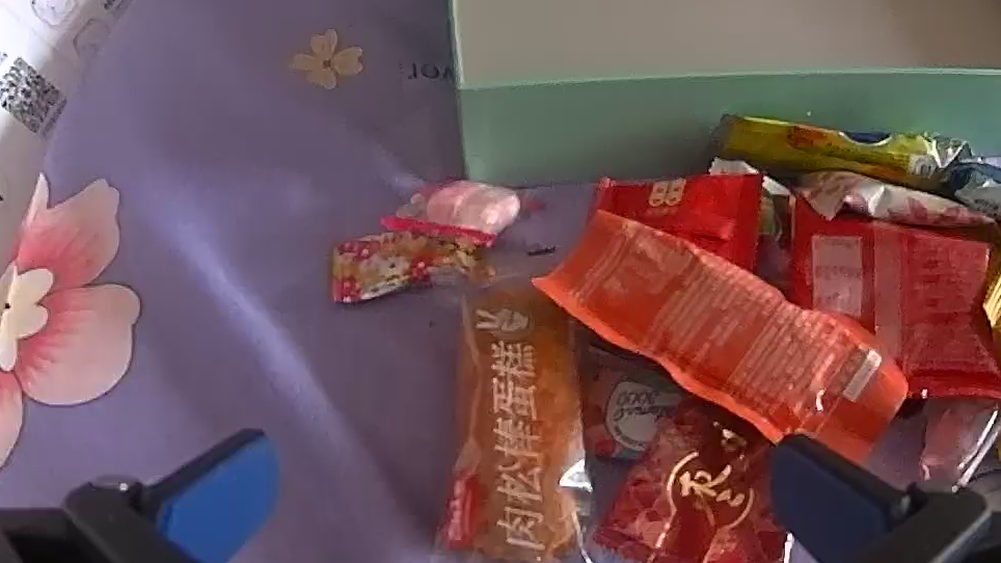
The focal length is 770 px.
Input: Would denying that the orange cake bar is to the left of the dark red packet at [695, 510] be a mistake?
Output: Yes.
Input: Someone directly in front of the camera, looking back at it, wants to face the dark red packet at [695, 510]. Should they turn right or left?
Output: Left.
